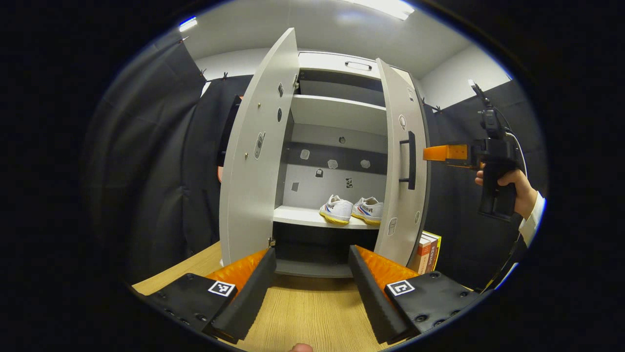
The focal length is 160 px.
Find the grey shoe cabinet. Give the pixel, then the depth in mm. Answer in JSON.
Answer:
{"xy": [337, 112], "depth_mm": 576}

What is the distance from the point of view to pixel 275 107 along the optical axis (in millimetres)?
320

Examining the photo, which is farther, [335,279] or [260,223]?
[335,279]

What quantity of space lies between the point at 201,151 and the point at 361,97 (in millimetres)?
984

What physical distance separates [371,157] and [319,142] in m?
0.276

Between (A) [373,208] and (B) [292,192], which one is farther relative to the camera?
(B) [292,192]

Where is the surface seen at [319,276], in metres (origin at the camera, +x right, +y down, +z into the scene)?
(0.026, 0.391, 0.451)

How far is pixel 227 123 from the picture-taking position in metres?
0.224

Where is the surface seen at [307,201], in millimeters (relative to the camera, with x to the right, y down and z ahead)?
(-19, 121, 731)

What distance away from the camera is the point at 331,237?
2.587 feet

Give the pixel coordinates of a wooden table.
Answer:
(302, 313)

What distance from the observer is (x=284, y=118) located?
16.81 inches

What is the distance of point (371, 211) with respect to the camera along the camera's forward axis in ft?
1.399

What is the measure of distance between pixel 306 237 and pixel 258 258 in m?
0.716

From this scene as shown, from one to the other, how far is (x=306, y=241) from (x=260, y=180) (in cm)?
61.1

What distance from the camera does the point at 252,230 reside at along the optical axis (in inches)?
11.16

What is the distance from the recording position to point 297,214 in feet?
1.770

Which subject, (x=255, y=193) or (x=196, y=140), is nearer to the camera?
(x=255, y=193)

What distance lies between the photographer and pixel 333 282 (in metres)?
0.538
